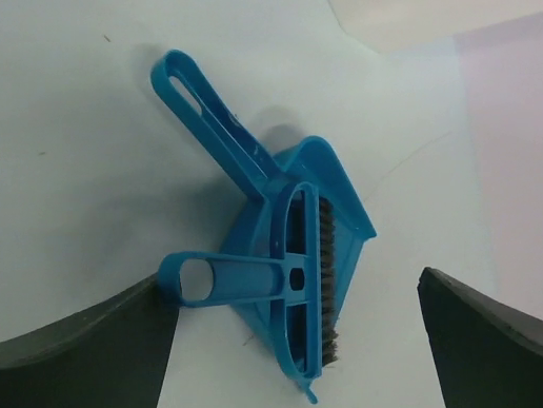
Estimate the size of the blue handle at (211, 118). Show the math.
Real size ≈ 7.0 cm
Edges: (161, 61), (266, 182)
Size in the image = √((266 - 161)² + (182 - 61)²) = 160 px
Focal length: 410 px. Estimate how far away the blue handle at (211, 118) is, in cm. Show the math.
Depth = focal length × real size / size in the image = 410 × 7.0 / 160 = 17.9 cm
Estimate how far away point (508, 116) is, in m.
0.521
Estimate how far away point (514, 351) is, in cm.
8.2
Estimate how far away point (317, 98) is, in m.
0.273
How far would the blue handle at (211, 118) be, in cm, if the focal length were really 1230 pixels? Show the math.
Depth = focal length × real size / size in the image = 1230 × 7.0 / 160 = 53.8 cm
